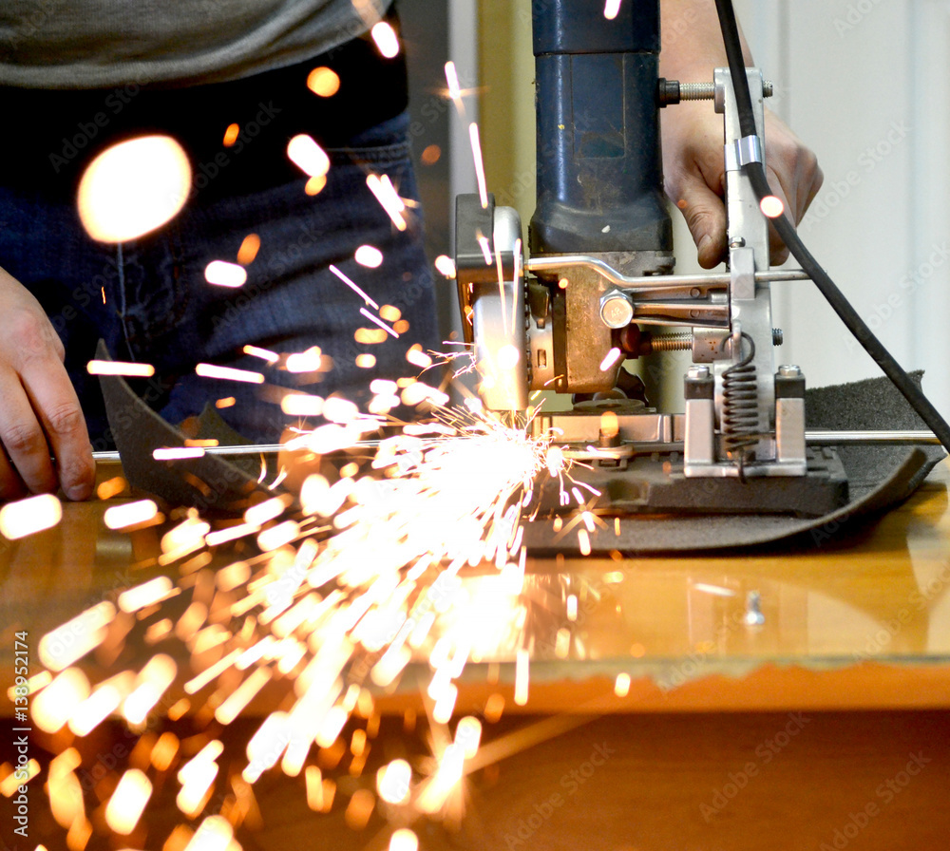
A gripper closing on the coil spring needs an opening of about 1.9 cm.
Straight-line distance, the coil spring at (741, 407) to the metal pipe at (810, 435): 10.2 cm.
Along its longest axis, the metal pipe at (810, 435) measures 48.3 cm.
Relative to the camera, the metal pipe at (810, 435) sits at a depth of 78.1 cm.
At its longest, the coil spring measures roughly 7.3 cm.
